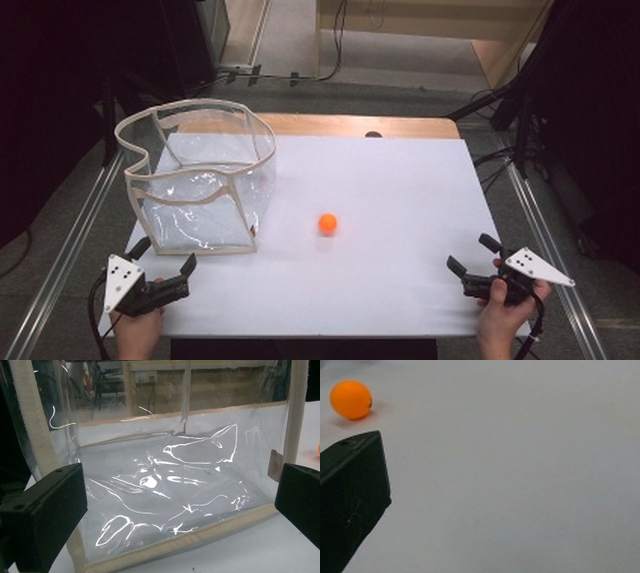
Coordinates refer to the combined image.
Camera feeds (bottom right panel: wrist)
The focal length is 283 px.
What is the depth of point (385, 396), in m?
0.343
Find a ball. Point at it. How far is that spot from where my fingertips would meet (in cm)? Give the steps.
Where the fingertips would meet: at (529, 467), depth ≈ 11.2 cm
Ball: at (353, 399), depth ≈ 28.7 cm
Ahead = object depth - fingertip depth = 28.7 - 11.2 = 17.5 cm
Right of the fingertips ≈ -16.5 cm
Down from the fingertips ≈ -5.6 cm
Straight-line distance = √(ahead² + right² + down²) = √(17.5² + (-16.5)² + (-5.6)²) = 24.7 cm
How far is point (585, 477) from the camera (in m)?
0.197
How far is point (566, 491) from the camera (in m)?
0.188
